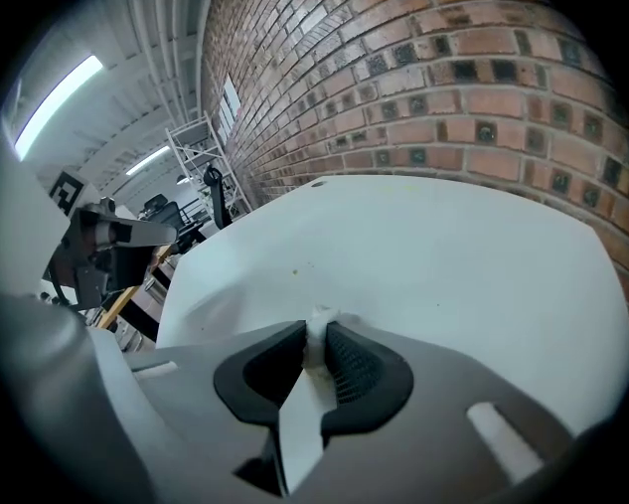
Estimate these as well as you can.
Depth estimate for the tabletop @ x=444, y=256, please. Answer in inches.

Approx. 5 in

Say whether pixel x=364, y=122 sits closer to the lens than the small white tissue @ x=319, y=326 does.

No

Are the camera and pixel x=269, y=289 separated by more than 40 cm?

No

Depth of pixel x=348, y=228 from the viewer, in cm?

Approx. 21 cm

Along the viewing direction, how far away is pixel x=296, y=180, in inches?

Approx. 31 in

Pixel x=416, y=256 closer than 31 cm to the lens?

Yes

